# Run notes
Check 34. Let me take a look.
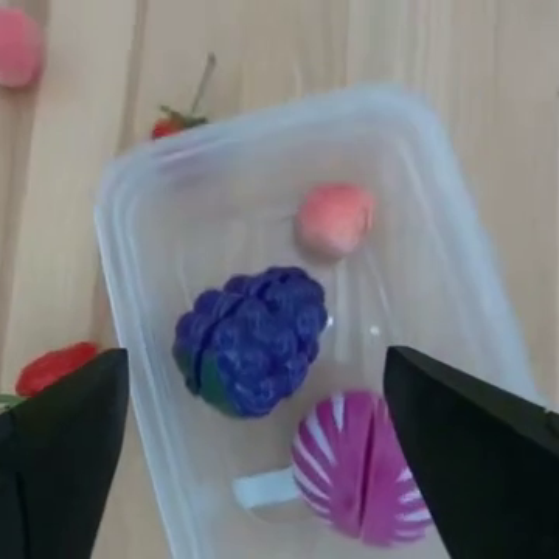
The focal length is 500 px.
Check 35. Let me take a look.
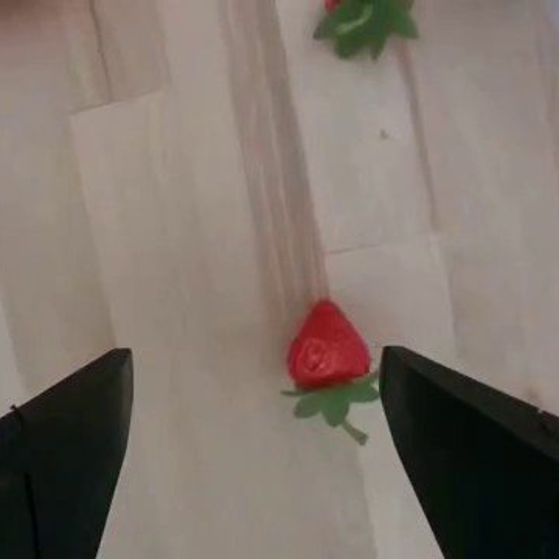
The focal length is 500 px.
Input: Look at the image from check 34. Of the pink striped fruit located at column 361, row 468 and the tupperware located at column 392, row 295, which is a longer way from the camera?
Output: The tupperware.
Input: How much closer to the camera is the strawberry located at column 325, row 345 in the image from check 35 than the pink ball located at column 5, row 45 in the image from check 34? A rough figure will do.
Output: 29 millimeters.
